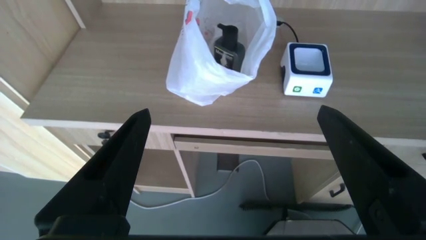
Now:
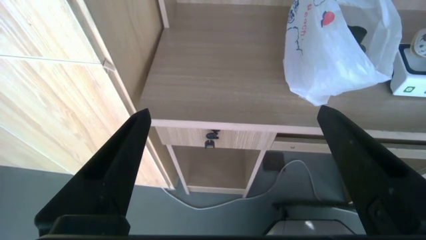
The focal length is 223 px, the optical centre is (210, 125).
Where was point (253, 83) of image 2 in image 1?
[149, 83]
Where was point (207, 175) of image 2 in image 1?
[153, 174]
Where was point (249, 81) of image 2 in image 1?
[146, 81]
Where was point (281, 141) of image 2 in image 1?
[184, 141]
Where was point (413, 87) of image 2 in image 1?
[300, 87]
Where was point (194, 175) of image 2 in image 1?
[141, 175]
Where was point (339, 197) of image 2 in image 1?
[288, 198]
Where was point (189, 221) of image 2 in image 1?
[136, 220]
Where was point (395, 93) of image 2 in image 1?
[285, 93]
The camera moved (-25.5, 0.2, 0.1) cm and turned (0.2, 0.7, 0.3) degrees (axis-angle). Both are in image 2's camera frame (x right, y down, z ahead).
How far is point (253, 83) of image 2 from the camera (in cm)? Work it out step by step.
Match in image 1: (149, 83)
Lens distortion: small
Without the rotation = (149, 83) rotated by (-0.2, -0.7, -0.3) degrees = (146, 84)
Disparity in x = 146 - 253 = -107 px
Pixels from centre = 146 - 210 = -64 px
Depth = (focal length × move right - pixels from centre × move ahead) / disparity = (223 × (-25.5) - (-64) × 0.1) / (-107) = (-5686.5 - (-6.4)) / (-107) = -5680.1 / (-107) = 53.1 cm
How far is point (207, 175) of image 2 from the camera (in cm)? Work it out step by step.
Match in image 1: (153, 174)
Lens distortion: small
Without the rotation = (153, 174) rotated by (-0.2, -0.7, -0.3) degrees = (150, 175)
Disparity in x = 150 - 207 = -57 px
Pixels from centre = 150 - 210 = -60 px
Depth = (focal length × move right - pixels from centre × move ahead) / disparity = (223 × (-25.5) - (-60) × 0.1) / (-57) = (-5686.5 - (-6)) / (-57) = -5680.5 / (-57) = 99.7 cm
